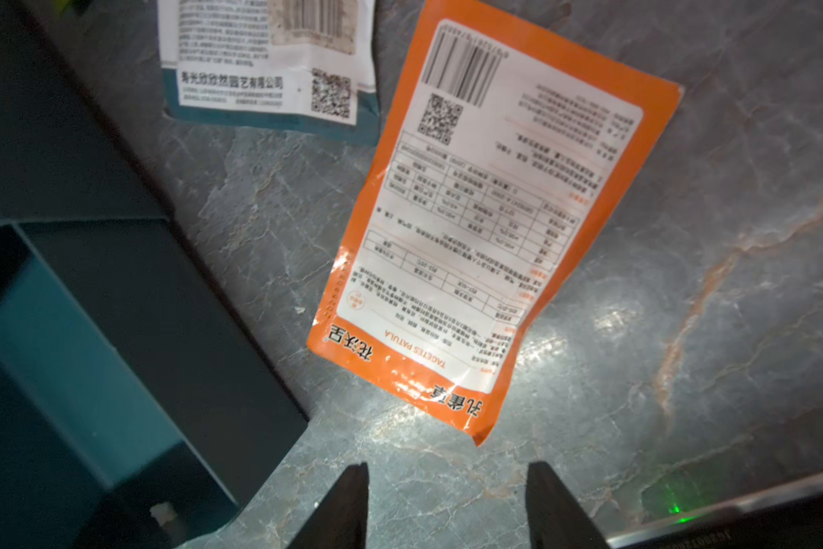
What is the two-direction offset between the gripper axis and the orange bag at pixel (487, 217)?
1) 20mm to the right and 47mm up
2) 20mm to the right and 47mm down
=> 1)
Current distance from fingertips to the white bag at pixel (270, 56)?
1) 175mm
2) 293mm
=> 1)
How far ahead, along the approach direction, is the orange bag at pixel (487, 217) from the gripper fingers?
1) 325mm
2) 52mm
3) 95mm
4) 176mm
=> 3)
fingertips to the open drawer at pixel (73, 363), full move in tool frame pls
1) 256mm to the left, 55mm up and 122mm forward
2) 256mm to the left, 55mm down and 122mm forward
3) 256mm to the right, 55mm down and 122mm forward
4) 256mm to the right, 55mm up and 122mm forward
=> 2)
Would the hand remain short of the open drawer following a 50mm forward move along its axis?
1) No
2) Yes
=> 2)
